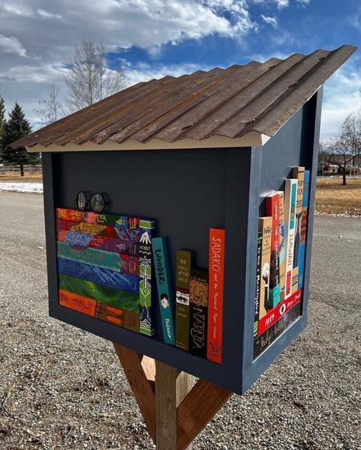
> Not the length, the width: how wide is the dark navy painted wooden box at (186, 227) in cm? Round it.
53 cm
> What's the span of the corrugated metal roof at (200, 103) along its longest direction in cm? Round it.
78 cm
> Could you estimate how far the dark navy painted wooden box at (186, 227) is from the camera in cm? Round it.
115 cm
